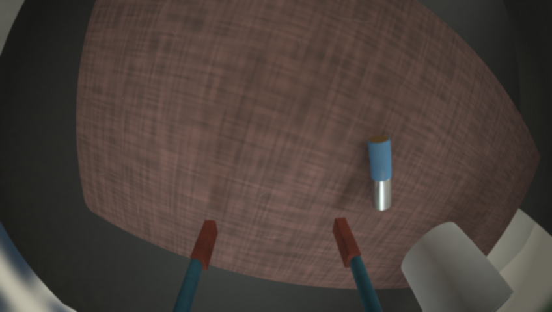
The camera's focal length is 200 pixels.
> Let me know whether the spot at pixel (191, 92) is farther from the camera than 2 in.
Yes
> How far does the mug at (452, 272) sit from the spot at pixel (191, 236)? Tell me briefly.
Roughly 8.8 in.
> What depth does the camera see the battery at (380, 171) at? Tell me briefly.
It's 4.5 in away.
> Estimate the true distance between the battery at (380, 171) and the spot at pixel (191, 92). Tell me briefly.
I get 4.9 in.
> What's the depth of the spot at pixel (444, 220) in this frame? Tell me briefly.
It's roughly 5.8 in from the lens.
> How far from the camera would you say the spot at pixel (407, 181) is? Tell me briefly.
5.2 in from the camera.
